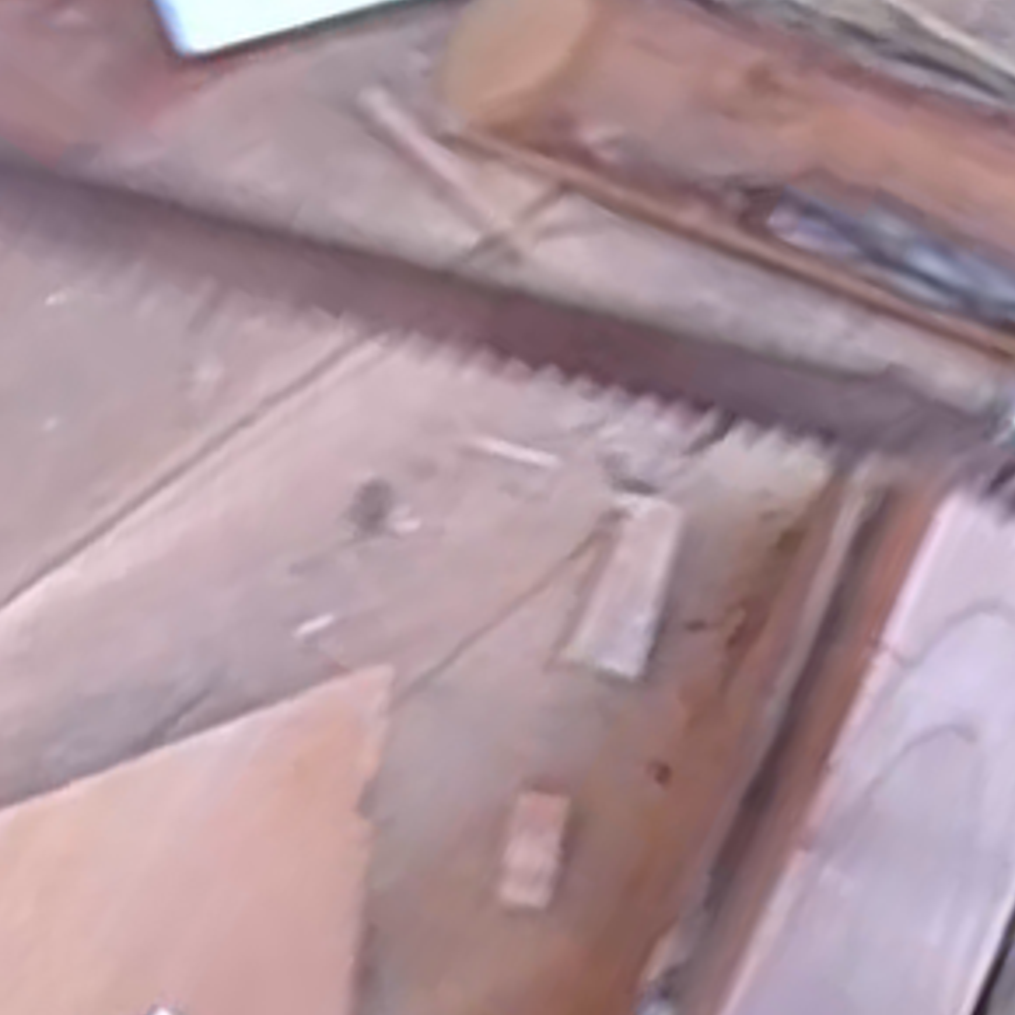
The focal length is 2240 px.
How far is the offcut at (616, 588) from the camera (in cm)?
55.4
